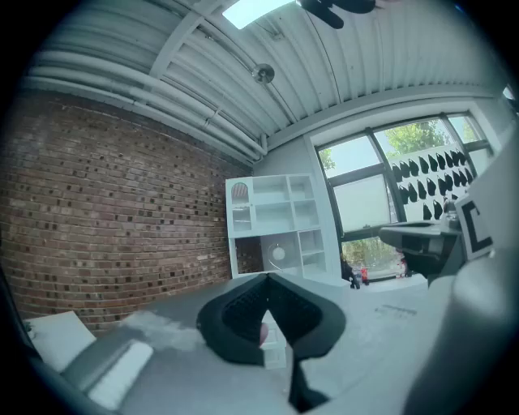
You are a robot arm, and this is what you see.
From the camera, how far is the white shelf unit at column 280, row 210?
Approximately 1471 millimeters.
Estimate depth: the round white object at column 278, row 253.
The round white object at column 278, row 253 sits about 1207 millimeters away.
